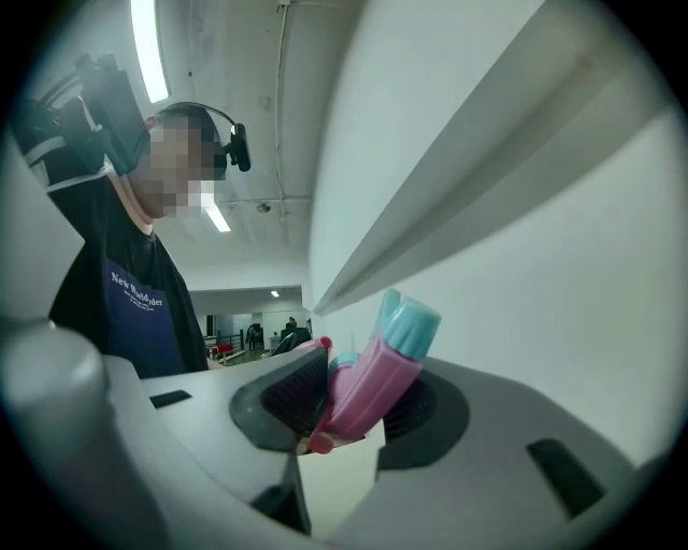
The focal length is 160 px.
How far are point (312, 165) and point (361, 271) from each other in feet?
6.134

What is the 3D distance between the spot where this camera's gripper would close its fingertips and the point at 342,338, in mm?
1759

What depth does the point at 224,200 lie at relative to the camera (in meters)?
2.277

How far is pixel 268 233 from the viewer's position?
3.564 meters

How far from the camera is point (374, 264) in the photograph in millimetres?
918

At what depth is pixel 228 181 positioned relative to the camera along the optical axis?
6.495ft

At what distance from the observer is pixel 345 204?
811 mm

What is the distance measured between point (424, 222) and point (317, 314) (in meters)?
3.241

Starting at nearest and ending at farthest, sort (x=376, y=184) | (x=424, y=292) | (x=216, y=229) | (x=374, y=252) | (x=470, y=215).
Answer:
(x=470, y=215), (x=376, y=184), (x=424, y=292), (x=374, y=252), (x=216, y=229)

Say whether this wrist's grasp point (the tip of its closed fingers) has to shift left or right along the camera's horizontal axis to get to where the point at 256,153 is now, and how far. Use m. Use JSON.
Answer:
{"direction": "left", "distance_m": 1.287}

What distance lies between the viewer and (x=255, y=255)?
3649 millimetres

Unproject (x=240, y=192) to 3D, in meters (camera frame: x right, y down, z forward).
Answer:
(-1.827, -1.348, 2.285)

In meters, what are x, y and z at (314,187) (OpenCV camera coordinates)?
(-0.488, -1.222, 2.149)

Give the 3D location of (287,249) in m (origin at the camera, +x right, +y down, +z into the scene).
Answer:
(-1.536, -0.575, 3.928)

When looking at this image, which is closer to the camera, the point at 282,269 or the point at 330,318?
the point at 330,318

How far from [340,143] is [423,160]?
0.848 m

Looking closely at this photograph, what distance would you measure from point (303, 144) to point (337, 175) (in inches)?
50.81

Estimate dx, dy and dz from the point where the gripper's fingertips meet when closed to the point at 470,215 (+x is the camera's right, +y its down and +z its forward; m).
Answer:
(0.340, -0.210, 0.264)

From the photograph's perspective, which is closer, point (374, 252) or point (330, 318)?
point (374, 252)

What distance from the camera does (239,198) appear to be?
2.366 meters

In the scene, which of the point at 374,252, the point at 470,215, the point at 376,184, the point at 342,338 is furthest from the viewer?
the point at 342,338

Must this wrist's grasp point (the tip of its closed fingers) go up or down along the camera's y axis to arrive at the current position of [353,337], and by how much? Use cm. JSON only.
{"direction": "down", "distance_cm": 51.7}

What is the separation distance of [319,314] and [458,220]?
322.4 centimetres

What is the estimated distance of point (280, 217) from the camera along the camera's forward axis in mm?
3099

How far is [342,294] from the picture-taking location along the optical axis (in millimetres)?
1601

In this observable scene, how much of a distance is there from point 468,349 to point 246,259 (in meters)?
4.269

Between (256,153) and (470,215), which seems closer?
(470,215)
